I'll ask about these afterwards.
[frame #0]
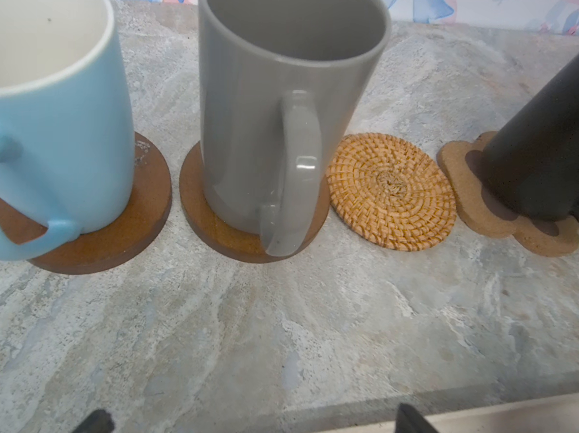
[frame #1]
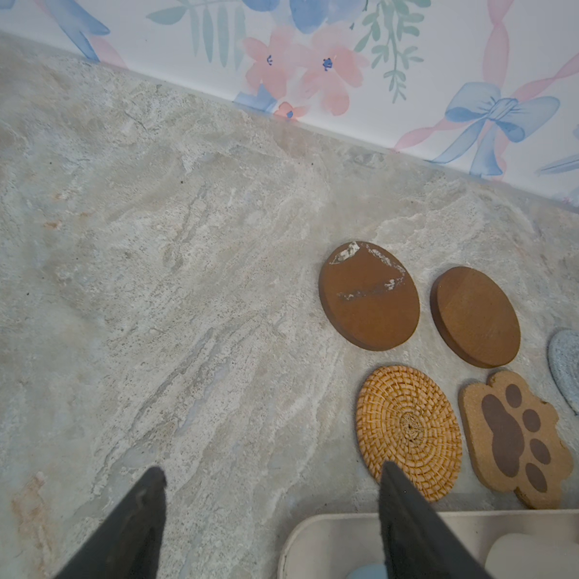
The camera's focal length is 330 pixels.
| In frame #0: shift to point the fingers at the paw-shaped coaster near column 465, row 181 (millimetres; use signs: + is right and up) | [183, 7] |
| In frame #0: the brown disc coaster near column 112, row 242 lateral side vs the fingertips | left |
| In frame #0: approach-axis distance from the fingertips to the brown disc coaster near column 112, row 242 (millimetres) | 118 |
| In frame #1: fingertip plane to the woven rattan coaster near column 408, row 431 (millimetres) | 144 |
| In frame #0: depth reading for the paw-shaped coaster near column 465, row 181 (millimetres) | 270 |
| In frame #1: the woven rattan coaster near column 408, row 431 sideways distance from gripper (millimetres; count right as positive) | 127 |
